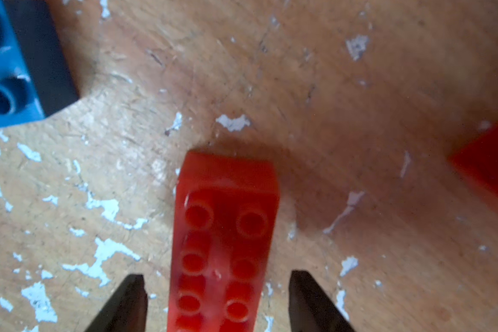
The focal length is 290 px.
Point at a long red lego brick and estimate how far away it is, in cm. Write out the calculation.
Pixel: (225, 252)
Edges: (172, 245), (266, 262)
Apparent size = sqrt((266 - 172)**2 + (262 - 245)**2) = 96 px
True size ~ 2.9 cm
Depth = focal length * true size / apparent size = 290 * 2.9 / 96 = 8.8 cm
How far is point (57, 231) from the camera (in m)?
0.120
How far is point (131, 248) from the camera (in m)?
0.120
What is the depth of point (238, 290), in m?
0.091
